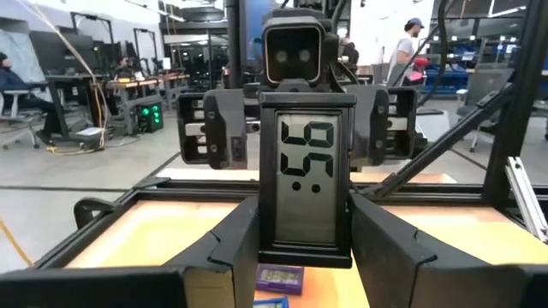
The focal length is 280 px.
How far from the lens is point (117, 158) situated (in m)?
3.466

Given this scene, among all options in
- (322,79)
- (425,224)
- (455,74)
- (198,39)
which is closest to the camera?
(322,79)

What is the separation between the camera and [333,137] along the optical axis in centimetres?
10.2

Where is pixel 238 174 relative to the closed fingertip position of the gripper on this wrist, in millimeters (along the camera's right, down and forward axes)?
(-104, 26, 580)

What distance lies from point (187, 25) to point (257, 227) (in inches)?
248.23

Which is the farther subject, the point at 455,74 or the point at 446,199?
the point at 455,74

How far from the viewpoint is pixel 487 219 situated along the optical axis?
50.0 centimetres

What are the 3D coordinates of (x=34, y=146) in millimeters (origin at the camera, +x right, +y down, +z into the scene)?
(-3534, -146, 4009)

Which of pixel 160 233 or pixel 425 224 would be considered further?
pixel 425 224

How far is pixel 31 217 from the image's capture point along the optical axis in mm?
2133

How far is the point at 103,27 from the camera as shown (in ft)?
15.520

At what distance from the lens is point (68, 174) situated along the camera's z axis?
2.976 m

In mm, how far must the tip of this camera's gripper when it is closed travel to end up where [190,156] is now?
144

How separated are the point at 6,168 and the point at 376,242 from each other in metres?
4.384

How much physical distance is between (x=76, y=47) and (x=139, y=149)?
1747 millimetres

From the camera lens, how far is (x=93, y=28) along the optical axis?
4.619 metres

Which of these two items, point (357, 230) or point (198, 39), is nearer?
point (357, 230)

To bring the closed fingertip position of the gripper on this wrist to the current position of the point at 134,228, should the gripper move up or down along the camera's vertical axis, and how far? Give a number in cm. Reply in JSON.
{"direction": "down", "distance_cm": 8.1}

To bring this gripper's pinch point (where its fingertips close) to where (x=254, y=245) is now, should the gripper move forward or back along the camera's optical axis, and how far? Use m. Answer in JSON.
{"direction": "back", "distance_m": 0.025}

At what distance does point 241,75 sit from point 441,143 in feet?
2.395

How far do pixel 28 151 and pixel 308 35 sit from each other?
4992mm

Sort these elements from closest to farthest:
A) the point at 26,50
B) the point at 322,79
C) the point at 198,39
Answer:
1. the point at 322,79
2. the point at 26,50
3. the point at 198,39

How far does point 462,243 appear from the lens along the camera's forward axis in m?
0.374

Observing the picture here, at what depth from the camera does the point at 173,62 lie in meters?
5.537

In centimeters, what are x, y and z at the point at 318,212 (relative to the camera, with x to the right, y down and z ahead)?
(1.5, 2.0, 9.9)

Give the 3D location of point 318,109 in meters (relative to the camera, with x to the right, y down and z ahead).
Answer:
(0.016, -0.017, 0.102)

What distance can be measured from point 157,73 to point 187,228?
5.603 metres
